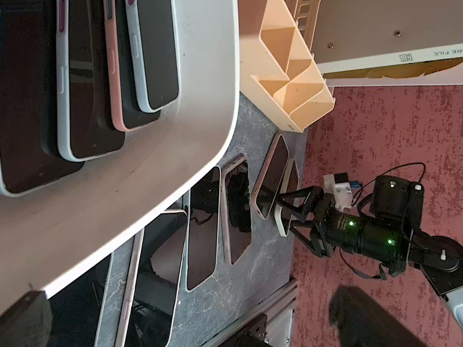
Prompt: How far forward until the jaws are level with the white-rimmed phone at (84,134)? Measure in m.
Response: 0.144

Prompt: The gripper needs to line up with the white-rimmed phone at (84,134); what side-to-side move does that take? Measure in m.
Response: 0.083 left

